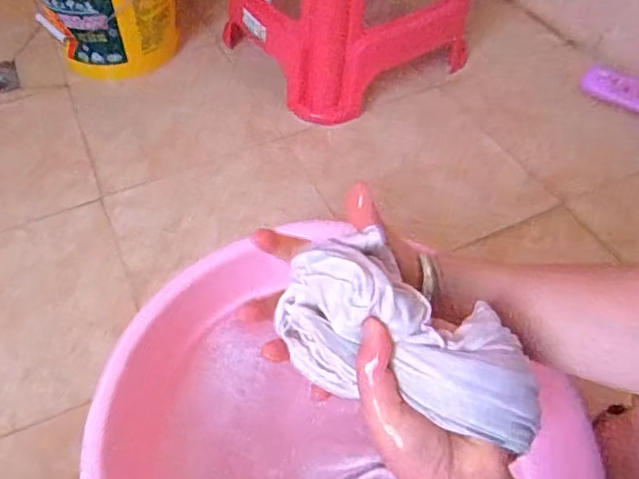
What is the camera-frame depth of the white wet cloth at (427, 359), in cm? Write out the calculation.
Edge pixels: (274, 312), (540, 403)
Real size across the view: about 16.4 cm
Apparent size = sqrt((540 - 274)^2 + (403 - 312)^2) = 281 px
Focal length: about 540 px
Depth = focal length * real size / apparent size = 540 * 16.4 / 281 = 31.5 cm
